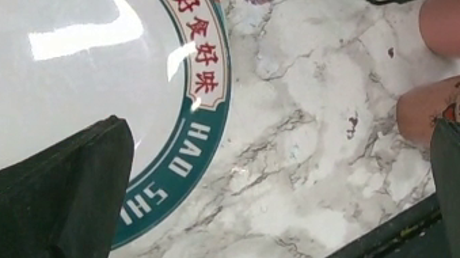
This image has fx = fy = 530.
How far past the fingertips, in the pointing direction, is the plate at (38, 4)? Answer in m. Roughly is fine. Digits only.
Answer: 0.13
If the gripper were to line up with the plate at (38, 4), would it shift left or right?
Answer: left
